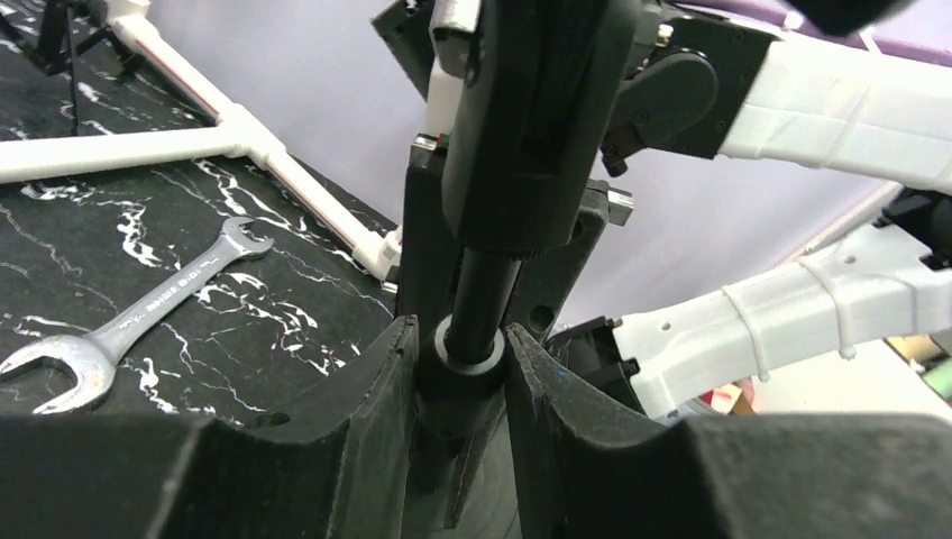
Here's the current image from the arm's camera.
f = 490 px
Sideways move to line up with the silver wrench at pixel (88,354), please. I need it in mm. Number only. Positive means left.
210

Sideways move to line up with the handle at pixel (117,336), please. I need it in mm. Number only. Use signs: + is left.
209

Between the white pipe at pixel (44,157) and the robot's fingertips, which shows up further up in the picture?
The white pipe at pixel (44,157).

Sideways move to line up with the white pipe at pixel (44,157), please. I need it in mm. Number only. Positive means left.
283

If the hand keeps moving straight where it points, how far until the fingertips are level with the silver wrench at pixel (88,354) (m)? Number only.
0.055

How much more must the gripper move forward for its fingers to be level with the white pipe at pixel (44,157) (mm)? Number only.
185

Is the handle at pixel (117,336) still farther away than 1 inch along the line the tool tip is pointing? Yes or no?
Yes.

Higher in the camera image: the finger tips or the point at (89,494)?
The finger tips.

